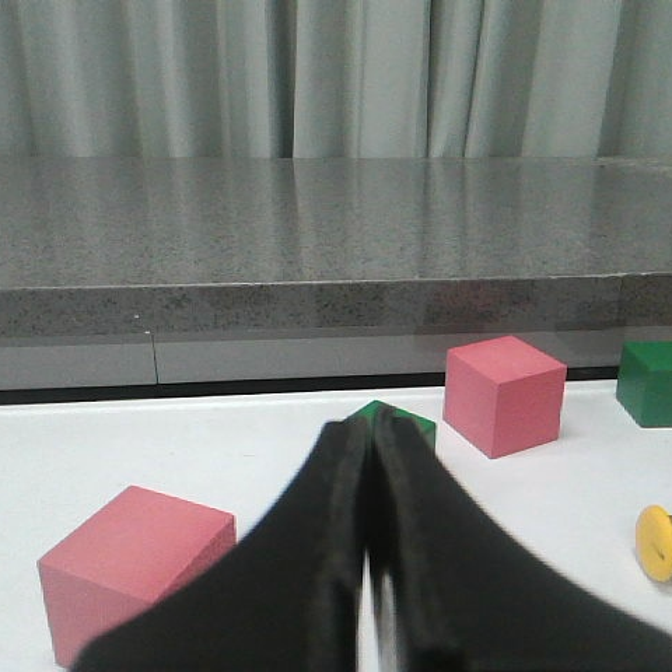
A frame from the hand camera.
Input: What's the spacing between the jaw tips and the green cube @ (664, 388)?
A: 17.2 inches
B: 24.0 inches
Output: A: 17.2 inches
